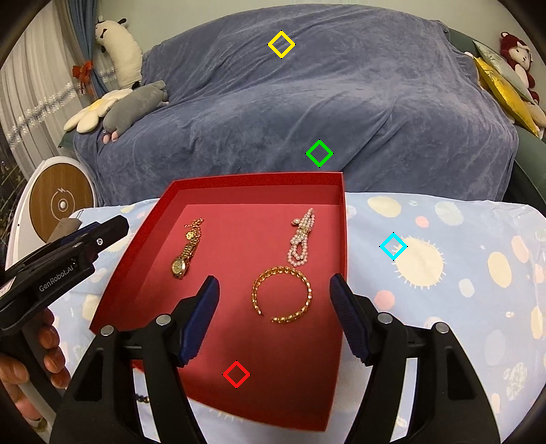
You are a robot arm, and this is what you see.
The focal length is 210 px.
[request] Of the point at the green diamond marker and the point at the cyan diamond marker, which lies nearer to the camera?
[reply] point at the cyan diamond marker
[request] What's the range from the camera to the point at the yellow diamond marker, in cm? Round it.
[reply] 74
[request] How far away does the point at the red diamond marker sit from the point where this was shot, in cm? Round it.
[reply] 15
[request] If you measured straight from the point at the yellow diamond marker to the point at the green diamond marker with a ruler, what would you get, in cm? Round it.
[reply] 65
